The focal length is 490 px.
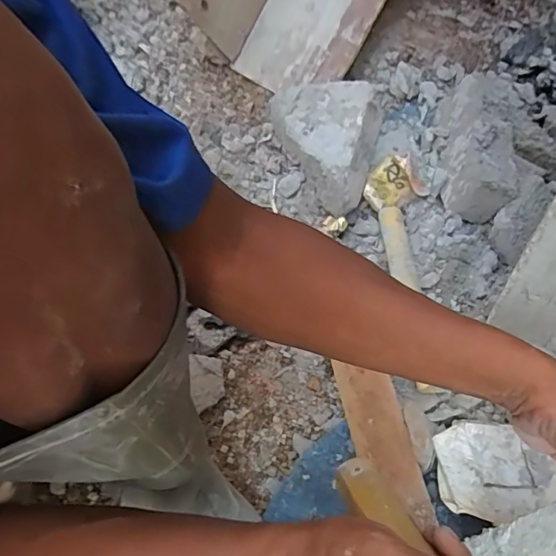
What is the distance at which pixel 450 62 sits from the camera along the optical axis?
87.1 cm

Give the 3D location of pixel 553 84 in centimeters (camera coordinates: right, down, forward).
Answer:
(46.1, -30.9, 83.5)

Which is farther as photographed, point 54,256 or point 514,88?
point 514,88

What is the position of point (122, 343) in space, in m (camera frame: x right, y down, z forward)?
(-0.067, 0.033, 0.232)

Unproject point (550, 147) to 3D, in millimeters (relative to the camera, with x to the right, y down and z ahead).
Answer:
(418, -191, 747)

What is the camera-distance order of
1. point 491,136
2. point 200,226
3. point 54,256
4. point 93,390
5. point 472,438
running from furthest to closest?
1. point 491,136
2. point 472,438
3. point 200,226
4. point 93,390
5. point 54,256

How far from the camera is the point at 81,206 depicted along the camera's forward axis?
170 millimetres

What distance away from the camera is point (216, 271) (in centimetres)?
34.9

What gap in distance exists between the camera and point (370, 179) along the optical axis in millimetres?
743

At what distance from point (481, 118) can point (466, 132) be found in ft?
0.09

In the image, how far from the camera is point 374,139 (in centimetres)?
76.7

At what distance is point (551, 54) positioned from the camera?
857 millimetres

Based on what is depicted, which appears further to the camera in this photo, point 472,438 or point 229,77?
point 229,77

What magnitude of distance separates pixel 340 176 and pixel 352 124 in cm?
7.9

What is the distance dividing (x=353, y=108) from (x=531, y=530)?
0.58m

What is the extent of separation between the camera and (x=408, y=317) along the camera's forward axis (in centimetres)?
33.4

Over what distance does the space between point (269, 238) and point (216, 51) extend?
63.9cm

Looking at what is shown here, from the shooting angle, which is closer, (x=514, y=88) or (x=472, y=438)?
(x=472, y=438)

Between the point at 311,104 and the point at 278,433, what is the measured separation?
46.3 cm

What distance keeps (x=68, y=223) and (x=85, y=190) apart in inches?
0.44

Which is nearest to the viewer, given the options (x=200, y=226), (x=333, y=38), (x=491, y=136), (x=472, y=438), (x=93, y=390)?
(x=93, y=390)

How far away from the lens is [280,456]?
56.0 cm

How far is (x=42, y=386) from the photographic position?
0.22 meters
